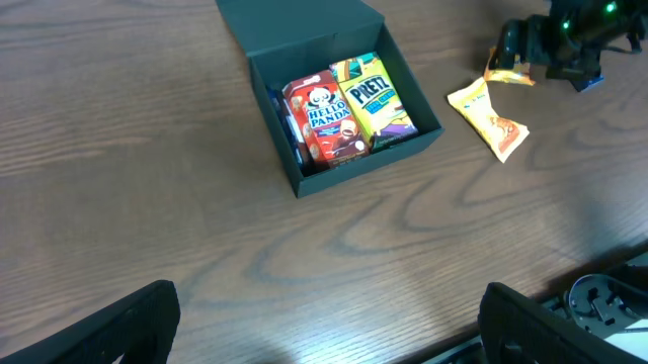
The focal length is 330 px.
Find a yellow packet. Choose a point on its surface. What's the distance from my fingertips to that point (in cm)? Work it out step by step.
Where the fingertips would meet: pixel (323, 298), depth ~ 9.5 cm
Yellow packet: pixel (502, 132), depth ~ 49.7 cm
Forward = object depth - fingertip depth = 49.7 - 9.5 = 40.2 cm
Right of the fingertips ~ 26.8 cm
Down from the fingertips ~ -10.9 cm
Straight-line distance = sqrt(forward**2 + right**2 + down**2) = sqrt(40.2**2 + 26.8**2 + (-10.9)**2) = 49.5 cm
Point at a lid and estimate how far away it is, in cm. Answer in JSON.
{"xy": [275, 23], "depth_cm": 45.3}
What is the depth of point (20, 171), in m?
0.418
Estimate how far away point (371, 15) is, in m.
0.463
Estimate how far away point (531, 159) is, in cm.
51.2
